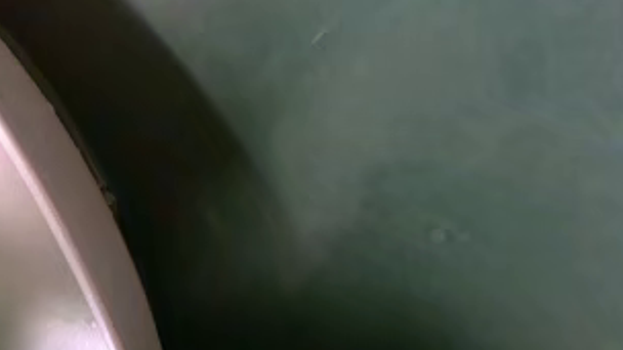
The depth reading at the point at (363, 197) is 3in.
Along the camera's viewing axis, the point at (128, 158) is 3in out.
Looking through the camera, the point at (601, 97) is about 3in away.
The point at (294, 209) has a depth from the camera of 3in.
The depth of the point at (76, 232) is 3in.
